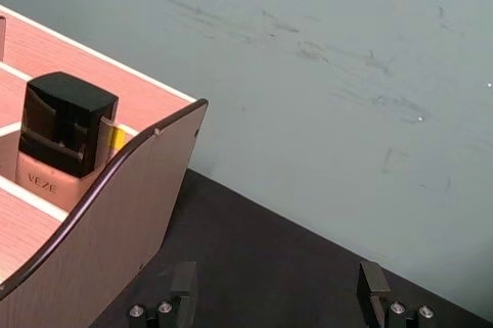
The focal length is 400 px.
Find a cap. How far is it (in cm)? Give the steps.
Pixel: (64, 132)
Endpoints: (57, 167), (75, 76)
Apparent size = sqrt((75 - 57)^2 + (167 - 76)^2) = 93 px
True size ≈ 4.8 cm
Depth = focal length * true size / apparent size = 400 * 4.8 / 93 = 20.6 cm
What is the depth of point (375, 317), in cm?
14.0
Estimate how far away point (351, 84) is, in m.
0.381
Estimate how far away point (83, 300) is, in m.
0.221
